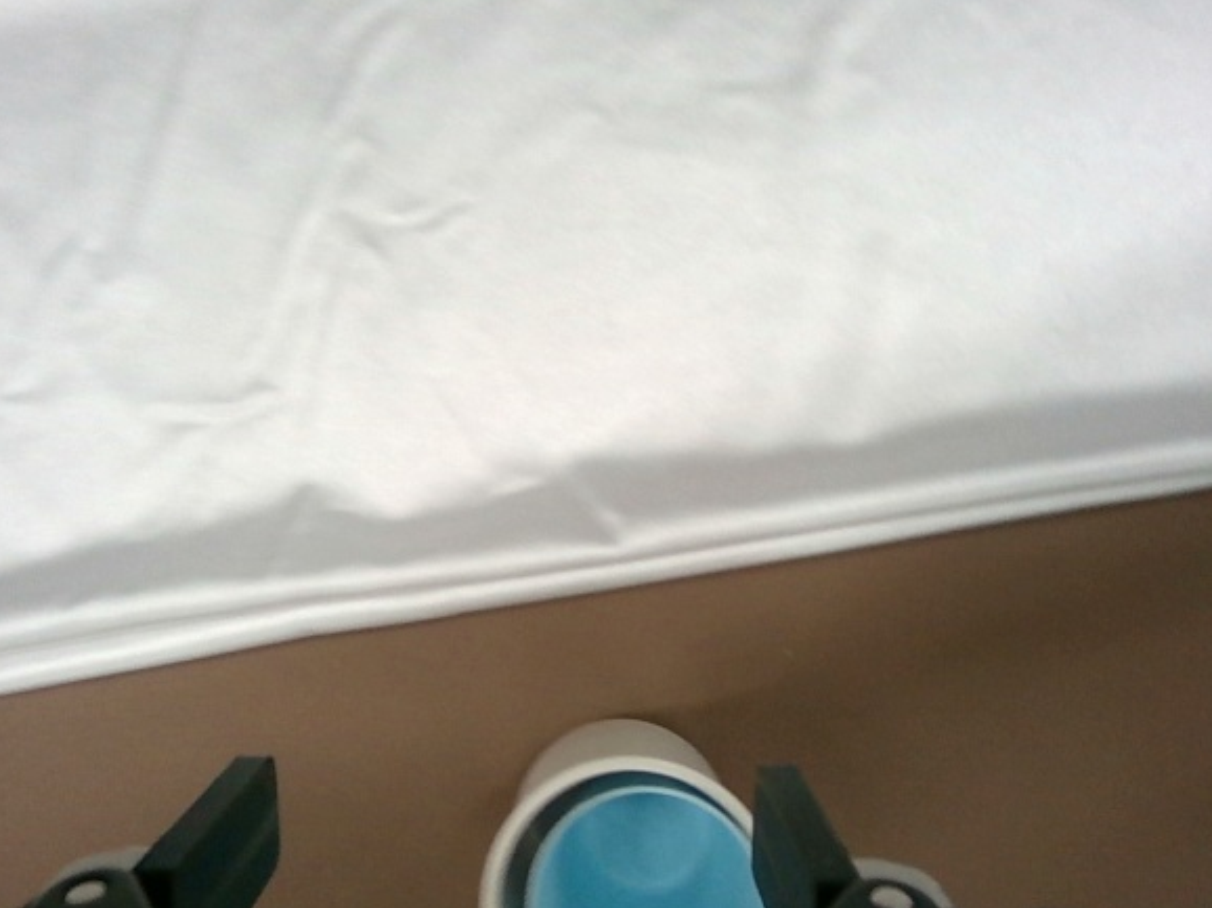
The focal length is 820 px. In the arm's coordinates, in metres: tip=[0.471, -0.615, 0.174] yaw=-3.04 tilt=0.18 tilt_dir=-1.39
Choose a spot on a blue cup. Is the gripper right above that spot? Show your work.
Blue cup: at (634, 906)
Where the gripper would land: (552, 682)
Gap right in the image: about 0.030 m
Gap up in the image: about -0.069 m
Image right, in the arm's axes = (cos(yaw), sin(yaw)) = (cos(-3.04), sin(-3.04)) = (-0.995, -0.101)
Image up, in the arm's axes = (-sin(yaw), cos(yaw)) = (0.101, -0.995)
Move = gap right * image right + gap up * image up = 0.030 * (-0.995, -0.101) + (-0.069) * (0.101, -0.995) = (-0.037, 0.066) m
New position = tip + move = (0.471, -0.615) + (-0.037, 0.066) = (0.434, -0.549) m
Length of the move = sqrt((-0.037)^2 + 0.066^2) = 0.076 m
Lined up (within 0.02 m)? 0.076 >= 0.02, so no
